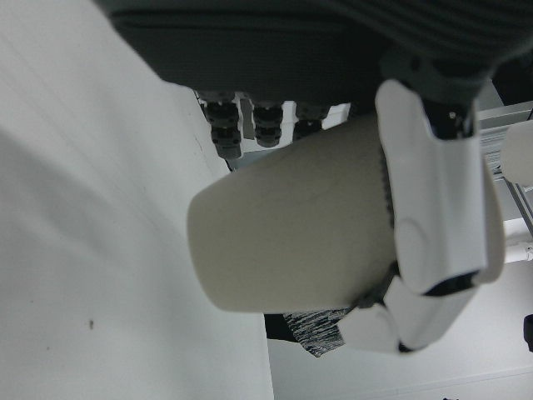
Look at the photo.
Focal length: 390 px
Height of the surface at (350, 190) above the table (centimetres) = 18.3
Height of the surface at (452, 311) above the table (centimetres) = 19.6
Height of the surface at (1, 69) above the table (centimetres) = 0.0
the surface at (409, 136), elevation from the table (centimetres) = 19.2
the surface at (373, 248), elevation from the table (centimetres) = 18.5
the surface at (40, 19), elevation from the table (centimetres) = 0.0
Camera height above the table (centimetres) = 16.7
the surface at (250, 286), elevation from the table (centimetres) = 14.6
